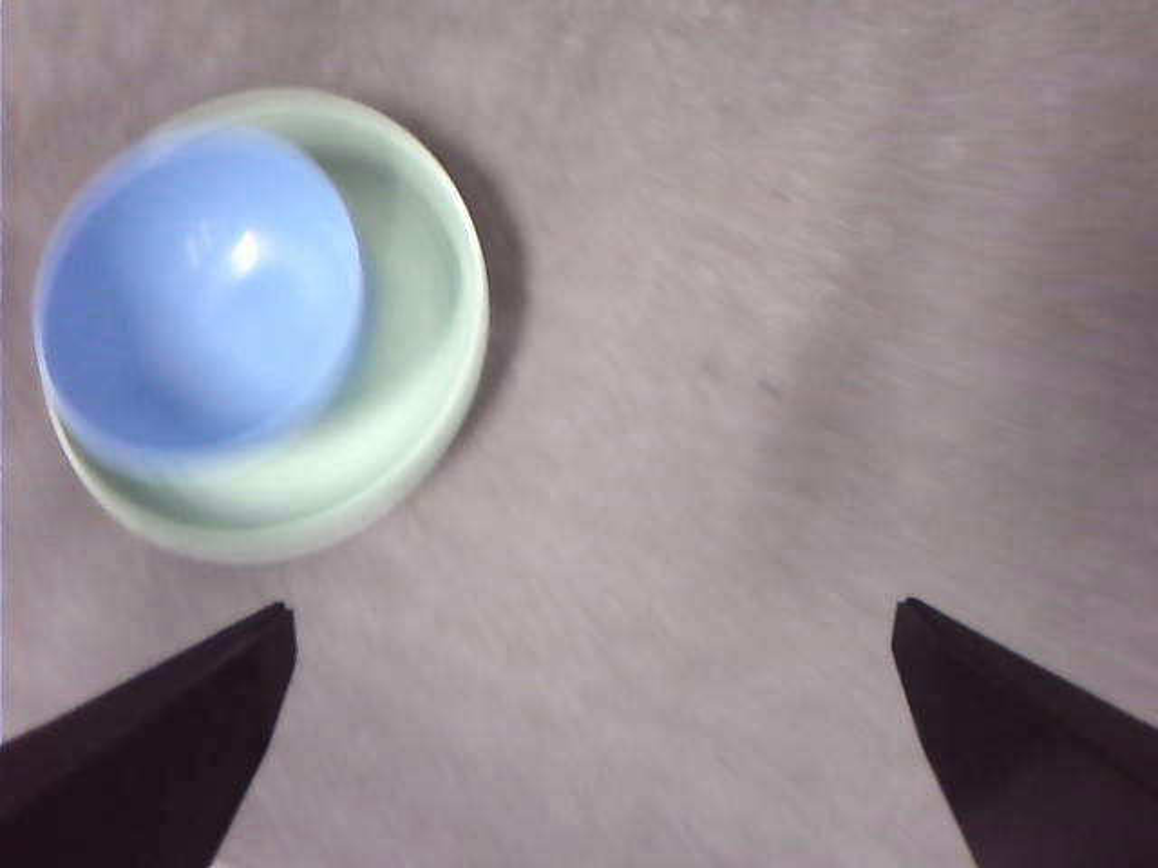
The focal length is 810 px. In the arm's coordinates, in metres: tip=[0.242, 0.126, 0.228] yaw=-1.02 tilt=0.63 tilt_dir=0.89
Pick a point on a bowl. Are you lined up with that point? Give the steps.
Bowl: at (199, 292)
Spot straight below the gripper: (713, 622)
Gap right in the picture ≈ -0.216 m
Gap up in the picture ≈ 0.136 m
Picture right, in the arm's axes = (cos(yaw), sin(yaw)) = (cos(-1.02), sin(-1.02)) = (0.523, -0.852)
Picture up, in the arm's axes = (-sin(yaw), cos(yaw)) = (0.852, 0.523)
Move = gap right × picture right + gap up × picture up = -0.216 × (0.523, -0.852) + 0.136 × (0.852, 0.523) = (0.003, 0.255) m
Target = tip + move = (0.242, 0.126) + (0.003, 0.255) = (0.245, 0.381) m
Length of the move = √(0.003² + 0.255²) = 0.255 m
Lined up (within 0.02 m)? 0.255 ≥ 0.02, so no
